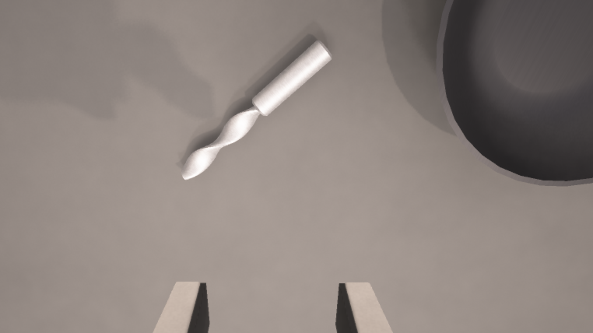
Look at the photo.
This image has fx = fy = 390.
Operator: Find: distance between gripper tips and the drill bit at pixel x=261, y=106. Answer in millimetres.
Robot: 119 mm.
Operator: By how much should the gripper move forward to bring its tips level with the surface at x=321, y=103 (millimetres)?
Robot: 125 mm.
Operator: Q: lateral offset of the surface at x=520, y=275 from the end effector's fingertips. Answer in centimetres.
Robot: 17.4 cm right.
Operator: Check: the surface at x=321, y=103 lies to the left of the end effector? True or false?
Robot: False.
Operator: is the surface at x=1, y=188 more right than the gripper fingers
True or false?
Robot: False.
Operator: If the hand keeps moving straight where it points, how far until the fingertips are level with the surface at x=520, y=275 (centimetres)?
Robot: 12.1 cm.
